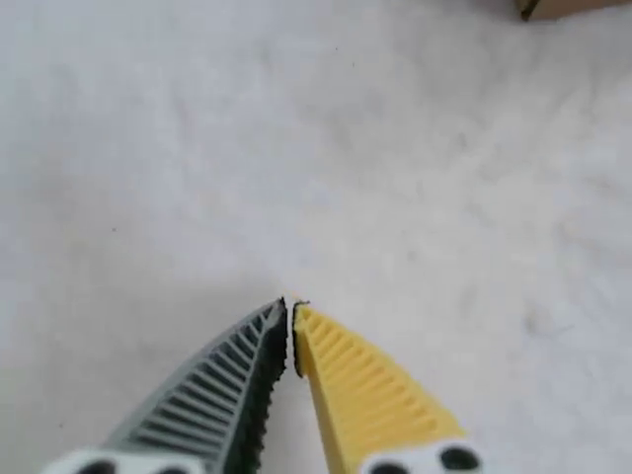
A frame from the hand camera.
Q1. I want to know how far the point at column 59, row 190 is from the point at column 279, row 39. (in mm) Number only.
A1. 99

Q2. distance from camera to the point at column 59, row 190 (mm)? Number only.
A2. 167

Q3. The point at column 326, row 116 to the point at column 204, row 133, how far (mm)? Number only.
A3. 45

Q4. From where the camera is, is the point at column 404, row 324 the more distant one compared to the point at column 279, row 39? Write 1 for yes and 0 for no.
A4. 0

Q5. distance from camera to the point at column 431, row 209 (mm)? Number only.
A5. 146

